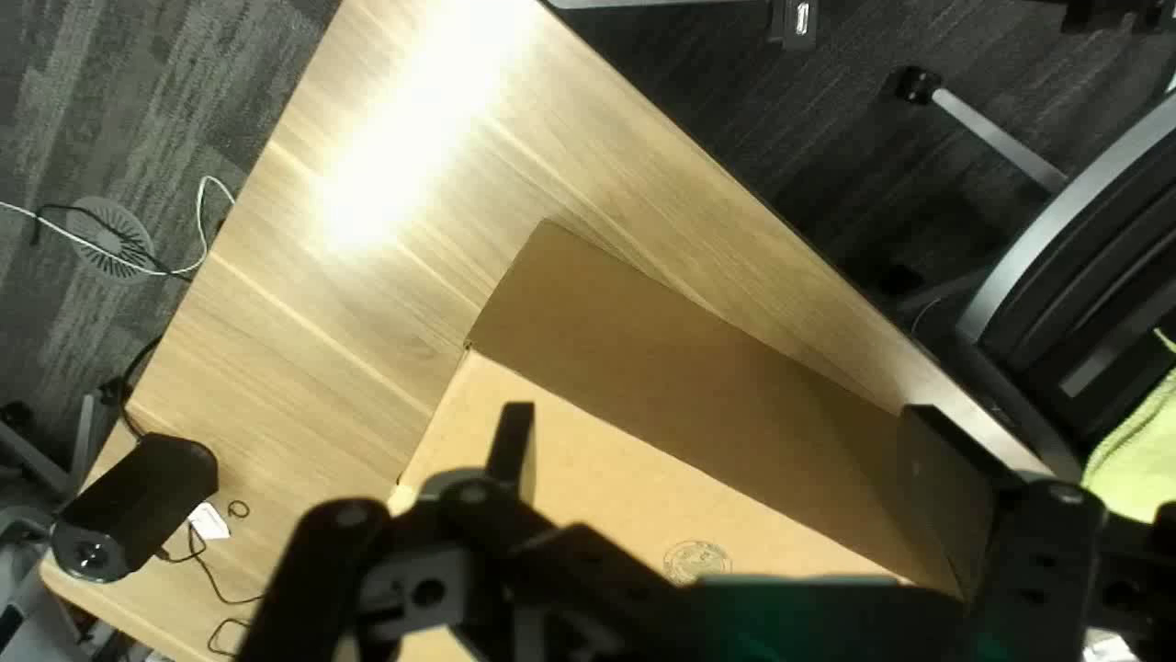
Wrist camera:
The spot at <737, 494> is 10 inches above the work surface.
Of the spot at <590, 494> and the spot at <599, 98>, the spot at <590, 494> is higher.
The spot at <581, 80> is 0 inches above the work surface.
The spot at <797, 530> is 10 inches above the work surface.
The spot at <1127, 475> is 10 inches above the work surface.
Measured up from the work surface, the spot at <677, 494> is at 10 inches.
